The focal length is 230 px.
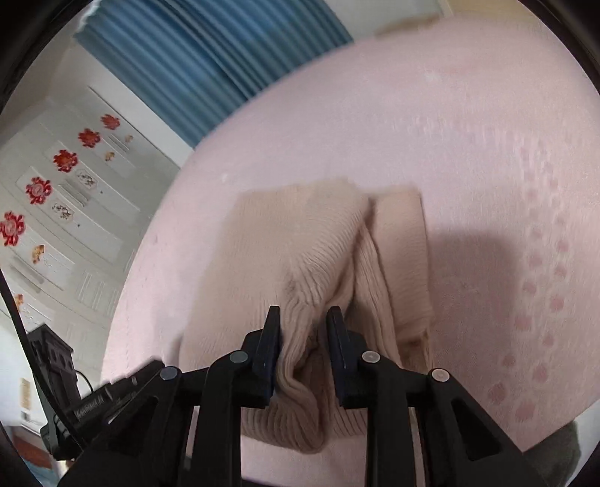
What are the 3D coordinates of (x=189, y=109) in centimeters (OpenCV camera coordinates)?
(-111.1, -142.3, 173.1)

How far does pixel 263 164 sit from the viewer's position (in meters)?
0.46

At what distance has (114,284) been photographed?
1.28 meters

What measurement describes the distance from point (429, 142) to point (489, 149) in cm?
7.9

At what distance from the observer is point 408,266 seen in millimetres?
154

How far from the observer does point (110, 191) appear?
142.7cm

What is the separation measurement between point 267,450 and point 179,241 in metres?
0.52

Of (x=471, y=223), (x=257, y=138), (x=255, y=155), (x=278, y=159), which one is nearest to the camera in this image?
(x=471, y=223)

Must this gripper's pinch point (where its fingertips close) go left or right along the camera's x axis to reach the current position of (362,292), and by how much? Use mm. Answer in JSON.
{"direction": "right", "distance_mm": 36}

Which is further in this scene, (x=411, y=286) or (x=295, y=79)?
(x=295, y=79)

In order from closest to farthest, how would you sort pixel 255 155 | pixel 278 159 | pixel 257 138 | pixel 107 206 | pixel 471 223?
pixel 471 223 < pixel 278 159 < pixel 255 155 < pixel 257 138 < pixel 107 206

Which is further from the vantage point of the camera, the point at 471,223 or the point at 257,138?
the point at 257,138

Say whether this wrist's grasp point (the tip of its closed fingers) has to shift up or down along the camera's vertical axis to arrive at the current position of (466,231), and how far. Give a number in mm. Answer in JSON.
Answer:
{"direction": "up", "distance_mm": 57}

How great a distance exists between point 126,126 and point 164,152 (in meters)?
0.60

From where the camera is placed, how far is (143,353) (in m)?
0.36

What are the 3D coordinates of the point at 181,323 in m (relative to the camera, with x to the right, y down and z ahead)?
(-0.186, 0.103, 0.307)

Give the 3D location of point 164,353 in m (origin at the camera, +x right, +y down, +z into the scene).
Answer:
(-0.225, 0.157, 0.300)

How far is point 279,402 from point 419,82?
0.53 metres

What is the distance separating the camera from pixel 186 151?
85.15 inches

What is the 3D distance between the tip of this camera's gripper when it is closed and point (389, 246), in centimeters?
8.6

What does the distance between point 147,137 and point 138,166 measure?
46.6 cm

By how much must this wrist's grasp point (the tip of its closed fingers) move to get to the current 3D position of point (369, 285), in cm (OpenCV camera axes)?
(4.1, -1.7, 1.7)

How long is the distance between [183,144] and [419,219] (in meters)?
2.65

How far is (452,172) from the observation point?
19.3 centimetres

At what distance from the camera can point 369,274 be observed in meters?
0.15

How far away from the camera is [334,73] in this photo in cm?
63.4

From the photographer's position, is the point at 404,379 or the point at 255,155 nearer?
the point at 404,379
